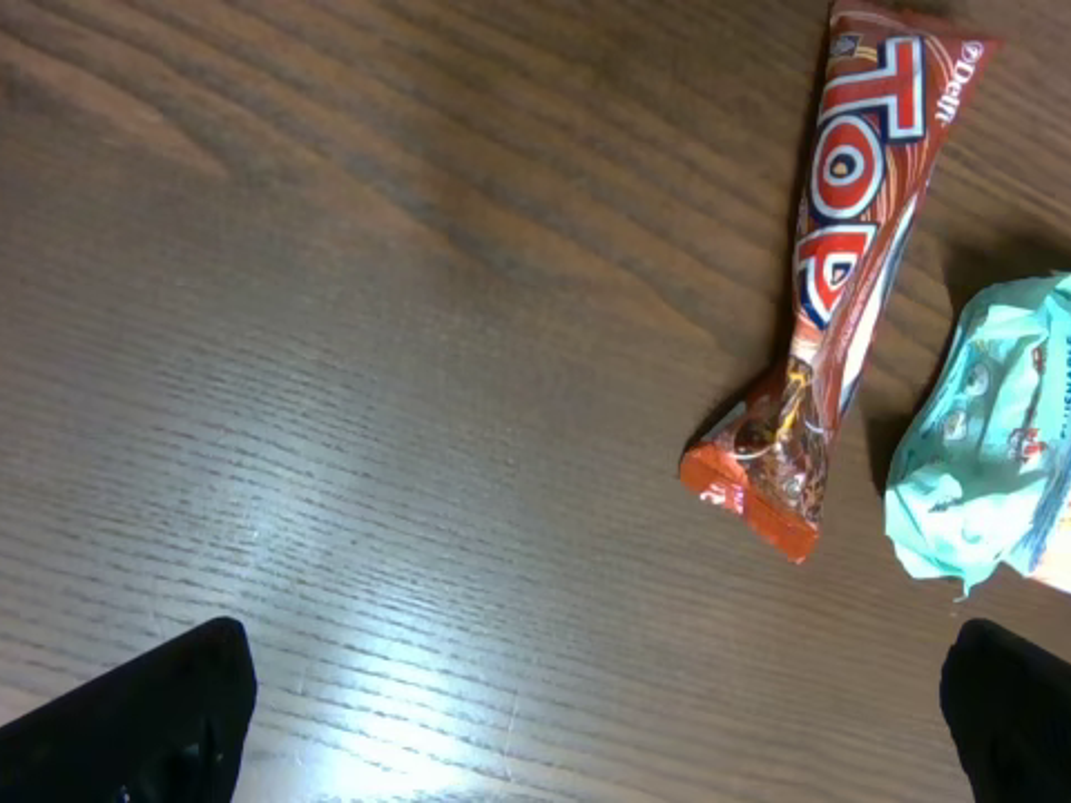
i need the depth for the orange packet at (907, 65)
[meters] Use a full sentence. The estimated depth of the orange packet at (907, 65) from the camera is 0.215 m.
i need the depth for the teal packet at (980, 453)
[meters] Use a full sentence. The estimated depth of the teal packet at (980, 453) from the camera is 0.245 m.
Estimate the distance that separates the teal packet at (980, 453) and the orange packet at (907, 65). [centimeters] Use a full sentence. In the real scene, the teal packet at (980, 453) and the orange packet at (907, 65) are separated by 12.8 cm, point to point.
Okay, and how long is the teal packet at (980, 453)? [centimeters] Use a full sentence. The actual length of the teal packet at (980, 453) is close to 11.3 cm.
